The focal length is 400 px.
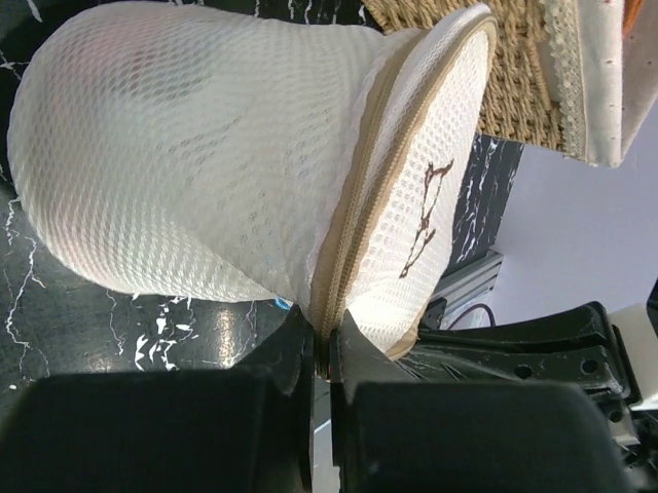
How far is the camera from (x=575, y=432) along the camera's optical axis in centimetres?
3.1

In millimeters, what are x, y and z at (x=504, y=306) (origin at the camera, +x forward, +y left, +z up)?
(820, -357, -116)

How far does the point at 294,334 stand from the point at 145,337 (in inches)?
9.42

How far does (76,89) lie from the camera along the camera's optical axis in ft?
0.492

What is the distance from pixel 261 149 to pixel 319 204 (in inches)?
1.14

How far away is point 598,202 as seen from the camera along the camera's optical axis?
0.643 meters

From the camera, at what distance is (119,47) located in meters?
0.149

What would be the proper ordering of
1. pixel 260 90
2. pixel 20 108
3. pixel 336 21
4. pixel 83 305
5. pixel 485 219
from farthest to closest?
1. pixel 485 219
2. pixel 336 21
3. pixel 83 305
4. pixel 20 108
5. pixel 260 90

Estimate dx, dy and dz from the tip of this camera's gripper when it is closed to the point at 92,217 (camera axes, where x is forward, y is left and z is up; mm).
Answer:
(6, 91, 32)

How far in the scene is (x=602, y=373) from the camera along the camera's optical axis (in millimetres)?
202

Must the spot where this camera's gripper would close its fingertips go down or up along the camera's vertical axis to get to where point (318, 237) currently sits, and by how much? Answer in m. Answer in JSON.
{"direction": "up", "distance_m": 0.023}

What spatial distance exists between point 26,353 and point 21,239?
0.247 ft

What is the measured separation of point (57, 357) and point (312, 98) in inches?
9.77

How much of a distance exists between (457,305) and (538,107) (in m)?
0.447

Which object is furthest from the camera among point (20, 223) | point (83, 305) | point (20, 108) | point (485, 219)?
point (485, 219)

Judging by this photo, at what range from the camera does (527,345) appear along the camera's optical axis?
233 millimetres

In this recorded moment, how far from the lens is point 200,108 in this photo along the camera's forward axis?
0.443 feet

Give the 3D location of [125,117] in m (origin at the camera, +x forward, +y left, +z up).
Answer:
(0.142, 0.073, 0.047)

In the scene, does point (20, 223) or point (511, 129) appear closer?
point (20, 223)

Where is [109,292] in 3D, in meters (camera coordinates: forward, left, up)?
(0.264, 0.147, -0.028)

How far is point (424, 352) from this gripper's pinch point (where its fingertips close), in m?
0.115

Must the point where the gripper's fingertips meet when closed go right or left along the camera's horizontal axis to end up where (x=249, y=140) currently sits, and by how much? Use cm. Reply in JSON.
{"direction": "left", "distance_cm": 2.4}

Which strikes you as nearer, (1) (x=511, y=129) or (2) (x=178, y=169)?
(2) (x=178, y=169)

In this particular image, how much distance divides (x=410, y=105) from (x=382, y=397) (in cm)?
9.6

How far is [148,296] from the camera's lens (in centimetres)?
28.6

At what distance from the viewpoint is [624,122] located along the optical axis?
35.5 centimetres

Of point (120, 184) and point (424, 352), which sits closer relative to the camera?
point (120, 184)
